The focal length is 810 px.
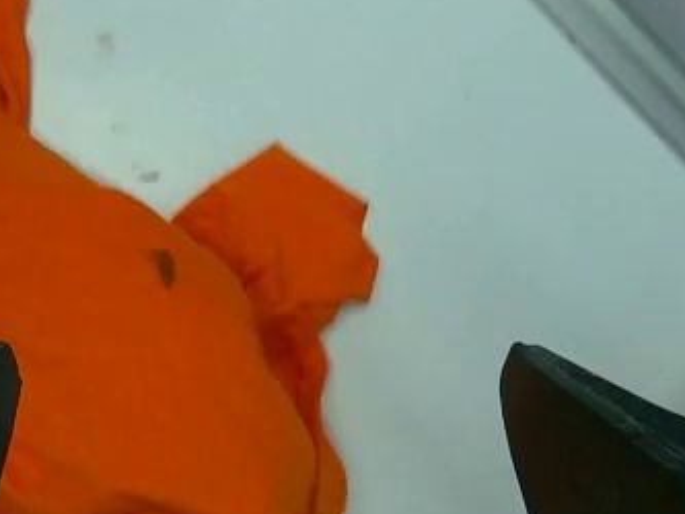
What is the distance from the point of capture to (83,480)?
362 mm

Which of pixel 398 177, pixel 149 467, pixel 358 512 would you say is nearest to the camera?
pixel 149 467

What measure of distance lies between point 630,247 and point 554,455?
1.541 ft

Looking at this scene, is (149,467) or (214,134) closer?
(149,467)

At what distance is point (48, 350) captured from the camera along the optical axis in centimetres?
37.6

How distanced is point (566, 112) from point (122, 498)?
39.4 centimetres

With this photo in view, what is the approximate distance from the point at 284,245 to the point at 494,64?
0.205 metres

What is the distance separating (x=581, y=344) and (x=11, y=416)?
0.452m

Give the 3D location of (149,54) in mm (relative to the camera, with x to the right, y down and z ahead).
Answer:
(-126, -131, 513)

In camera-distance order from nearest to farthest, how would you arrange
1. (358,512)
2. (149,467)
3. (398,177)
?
(149,467), (358,512), (398,177)

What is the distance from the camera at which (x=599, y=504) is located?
4.33 inches

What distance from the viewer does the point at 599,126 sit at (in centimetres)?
58.2

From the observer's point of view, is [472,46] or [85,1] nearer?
[85,1]

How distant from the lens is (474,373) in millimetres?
519

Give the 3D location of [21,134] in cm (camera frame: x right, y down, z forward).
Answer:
(-18.0, -6.9, 43.7)

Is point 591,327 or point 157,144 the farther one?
point 591,327

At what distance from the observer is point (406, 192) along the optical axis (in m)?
0.536

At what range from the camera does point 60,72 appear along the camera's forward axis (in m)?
0.496

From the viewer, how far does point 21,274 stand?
385 mm

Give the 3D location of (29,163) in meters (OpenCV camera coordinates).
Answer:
(-0.167, -0.050, 0.417)

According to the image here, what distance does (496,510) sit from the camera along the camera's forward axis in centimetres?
50.3

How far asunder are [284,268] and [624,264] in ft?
0.768

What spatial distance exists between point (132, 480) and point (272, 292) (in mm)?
150
